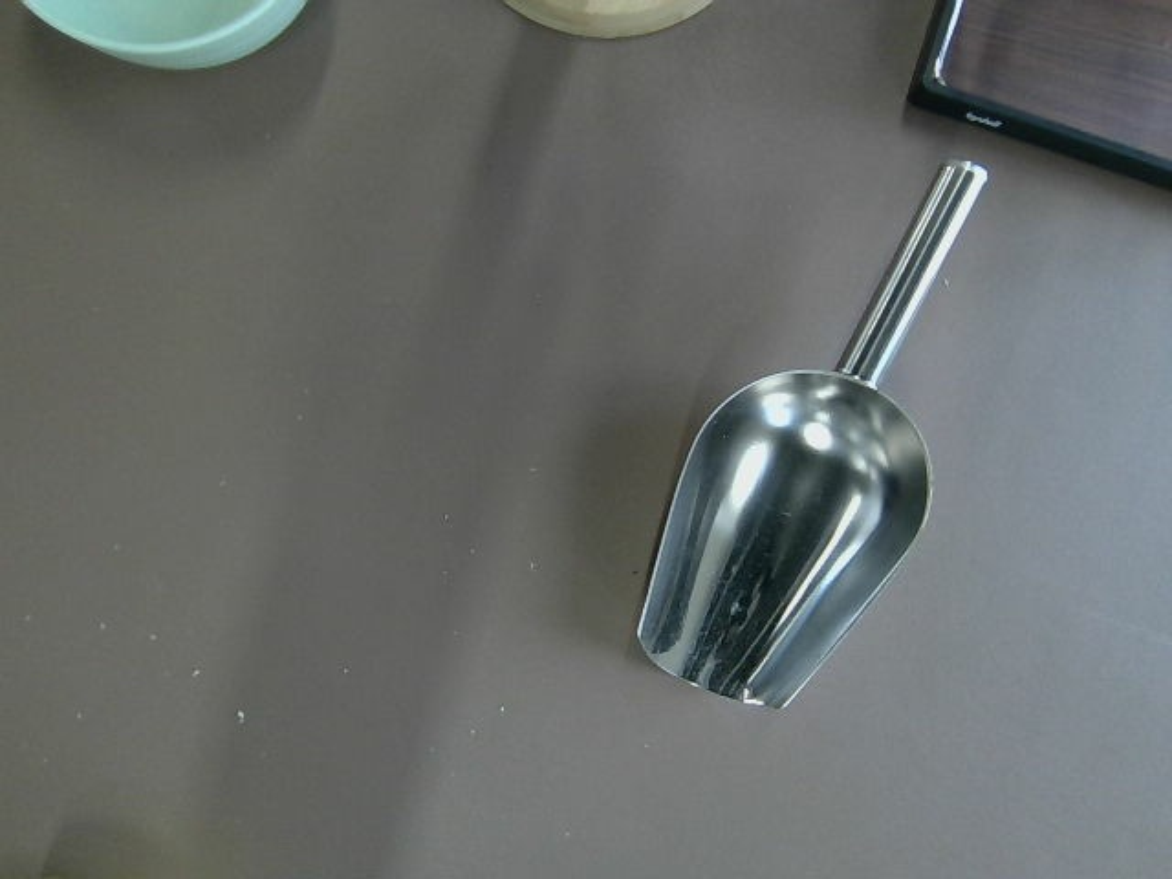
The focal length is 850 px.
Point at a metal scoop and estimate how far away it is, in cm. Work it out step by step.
Position in the image: (799, 504)
Endpoints: (766, 379), (929, 490)
Apparent span = √((929 - 766)² + (490 - 379)²) = 197 px
Physical span ≈ 7.8 cm
Distance = focal length · physical span / apparent span = 850 · 7.8 / 197 = 33.7 cm
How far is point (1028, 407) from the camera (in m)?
0.38
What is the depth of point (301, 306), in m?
0.38
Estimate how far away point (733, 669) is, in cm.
36.3
